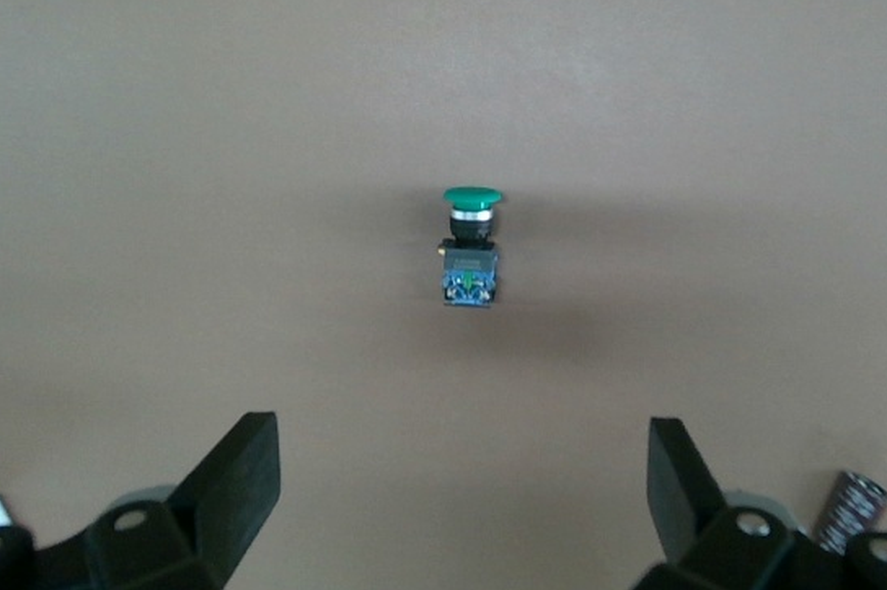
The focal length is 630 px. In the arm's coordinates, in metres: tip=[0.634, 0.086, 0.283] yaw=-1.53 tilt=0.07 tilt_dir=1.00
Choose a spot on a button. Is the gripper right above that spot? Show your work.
Button: at (472, 246)
Where the gripper would land: (514, 255)
Offset right in the image ~ -0.028 m
Offset up in the image ~ 0.011 m
Image right, in the arm's axes = (cos(yaw), sin(yaw)) = (cos(-1.53), sin(-1.53)) = (0.041, -0.999)
Image up, in the arm's axes = (-sin(yaw), cos(yaw)) = (0.999, 0.041)
Move = offset right * image right + offset up * image up = -0.028 * (0.041, -0.999) + 0.011 * (0.999, 0.041) = (0.010, 0.028) m
New position = tip + move = (0.634, 0.086) + (0.010, 0.028) = (0.644, 0.114) m
Distance to move = sqrt(0.010**2 + 0.028**2) = 0.030 m
Lined up (within 0.02 m)? 0.030 >= 0.02, so no
